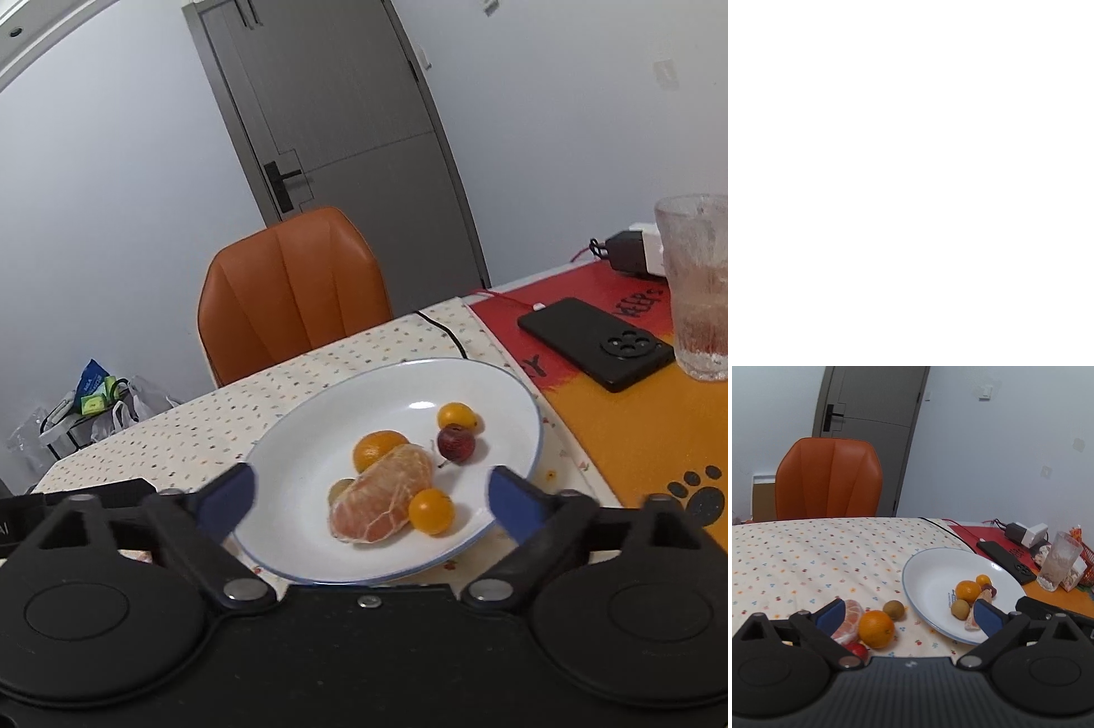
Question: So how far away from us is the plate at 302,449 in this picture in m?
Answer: 0.324 m.

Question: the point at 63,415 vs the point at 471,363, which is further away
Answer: The point at 63,415.

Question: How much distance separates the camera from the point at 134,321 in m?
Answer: 1.875 m.

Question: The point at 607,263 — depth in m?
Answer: 0.487 m.

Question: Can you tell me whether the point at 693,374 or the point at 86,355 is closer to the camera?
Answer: The point at 693,374.

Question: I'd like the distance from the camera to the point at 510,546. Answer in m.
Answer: 0.197 m.

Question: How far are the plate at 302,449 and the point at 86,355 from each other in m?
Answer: 2.152 m.

